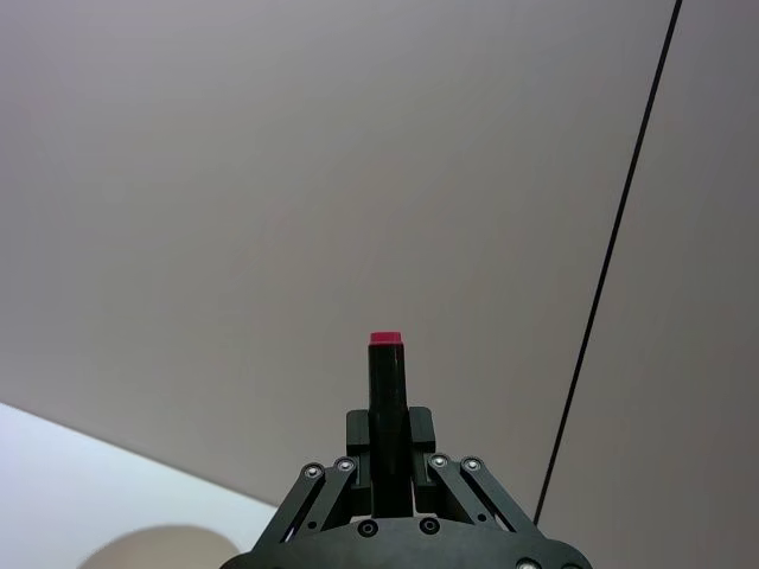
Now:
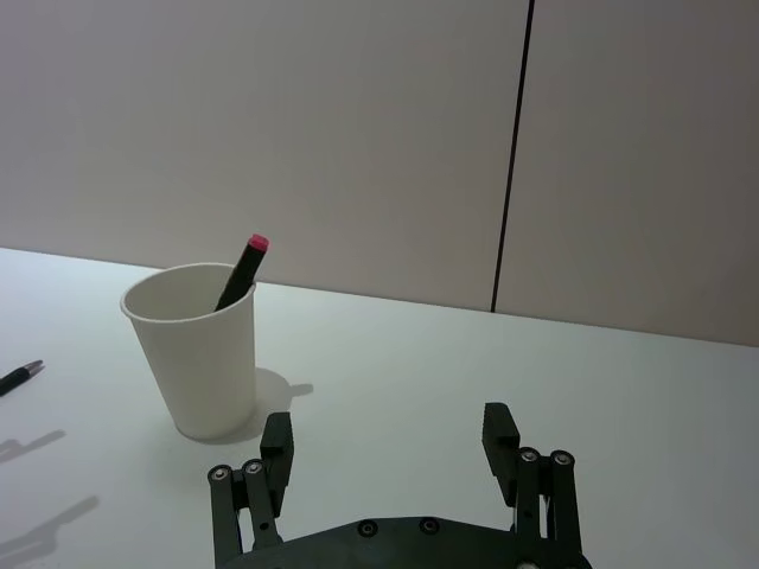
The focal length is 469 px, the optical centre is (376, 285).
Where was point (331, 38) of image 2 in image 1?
[391, 261]
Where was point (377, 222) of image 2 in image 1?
hidden
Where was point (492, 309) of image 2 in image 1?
out of view
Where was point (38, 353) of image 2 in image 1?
out of view
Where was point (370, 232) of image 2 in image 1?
hidden
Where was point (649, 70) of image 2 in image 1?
[735, 371]
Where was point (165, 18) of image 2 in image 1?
[222, 203]
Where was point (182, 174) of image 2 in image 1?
[189, 354]
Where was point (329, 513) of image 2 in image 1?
out of view
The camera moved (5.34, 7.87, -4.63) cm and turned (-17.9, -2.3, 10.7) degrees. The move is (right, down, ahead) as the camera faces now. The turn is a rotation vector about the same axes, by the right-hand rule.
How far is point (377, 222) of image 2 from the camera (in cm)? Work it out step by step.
In image 1: hidden, so can't triangulate
Depth ≈ 49.0 cm
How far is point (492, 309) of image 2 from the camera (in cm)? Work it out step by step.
In image 1: out of view, so can't triangulate
Depth ≈ 50.0 cm
